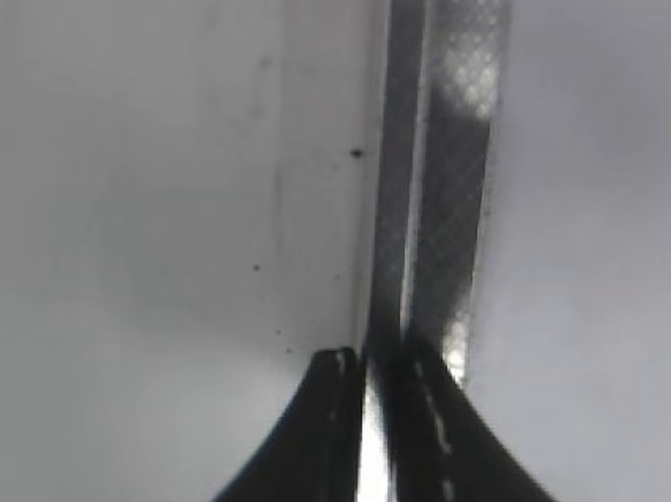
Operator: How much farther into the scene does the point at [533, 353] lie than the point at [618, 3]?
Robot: 0.021 metres
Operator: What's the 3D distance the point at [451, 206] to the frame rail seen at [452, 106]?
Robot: 0.015 metres
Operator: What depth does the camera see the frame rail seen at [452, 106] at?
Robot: 0.105 metres
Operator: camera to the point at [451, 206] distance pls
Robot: 0.110 metres
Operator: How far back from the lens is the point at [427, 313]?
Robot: 0.118 metres
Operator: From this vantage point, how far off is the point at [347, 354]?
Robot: 0.116 metres
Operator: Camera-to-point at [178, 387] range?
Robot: 0.123 metres
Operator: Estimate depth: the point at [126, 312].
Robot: 0.118 metres
